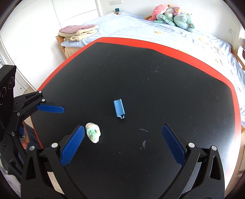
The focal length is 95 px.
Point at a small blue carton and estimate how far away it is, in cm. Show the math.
Location: (119, 109)
Endpoints: (117, 99), (122, 119)
Span in the image = sqrt((122 - 117)^2 + (119 - 99)^2) = 21 px
True span: about 3.6 cm
Depth = focal length * true span / span in the image = 95 * 3.6 / 21 = 16.3 cm
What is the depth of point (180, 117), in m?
0.158
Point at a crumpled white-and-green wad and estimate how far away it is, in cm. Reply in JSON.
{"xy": [92, 132], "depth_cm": 14.9}
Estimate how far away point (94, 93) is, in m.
0.217
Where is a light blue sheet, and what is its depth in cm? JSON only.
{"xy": [153, 27], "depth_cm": 66.5}
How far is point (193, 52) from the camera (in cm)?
38.3
